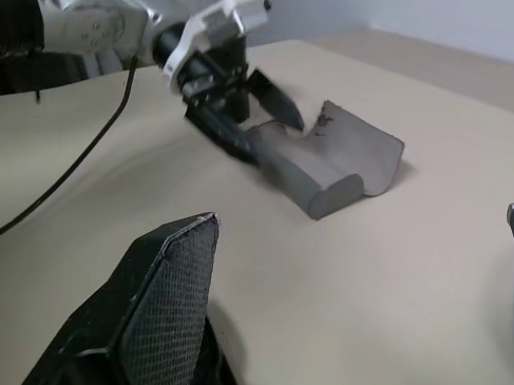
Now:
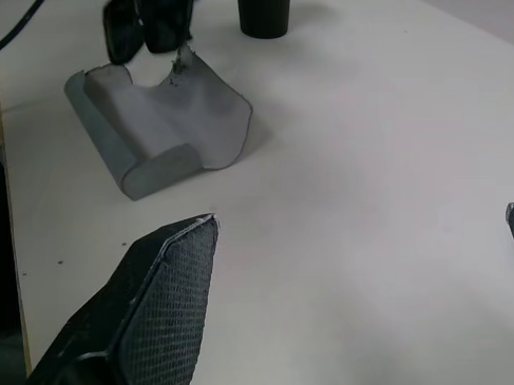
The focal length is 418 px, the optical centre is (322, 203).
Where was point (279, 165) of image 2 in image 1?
[243, 253]
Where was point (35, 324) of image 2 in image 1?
out of view
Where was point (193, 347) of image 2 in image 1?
on the gripper
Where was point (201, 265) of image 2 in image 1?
on the gripper
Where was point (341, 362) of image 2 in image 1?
out of view
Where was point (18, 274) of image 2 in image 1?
out of view
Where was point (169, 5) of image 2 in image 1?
moved
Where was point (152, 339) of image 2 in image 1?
on the gripper
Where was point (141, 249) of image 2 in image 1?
on the gripper
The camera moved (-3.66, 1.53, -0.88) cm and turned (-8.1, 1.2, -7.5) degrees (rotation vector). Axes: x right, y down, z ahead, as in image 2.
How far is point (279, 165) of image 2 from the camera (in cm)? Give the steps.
In image 1: (243, 253)
Lens distortion: small
Without the rotation = (243, 253) rotated by (8.1, -1.2, 7.5) degrees = (232, 183)
Parallax in x = 232 - 279 = -47 px
Pixels from centre = 232 - 322 = -90 px
Depth = (focal length * move right - pixels from centre * move ahead) / parallax = (418 * (-3.66) - (-90) * (-0.88)) / (-47) = (-1529.88 - 79.2) / (-47) = -1609.08 / (-47) = 34.2 cm
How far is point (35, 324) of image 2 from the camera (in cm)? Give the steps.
In image 1: out of view, so can't triangulate
Estimated depth: about 22.7 cm
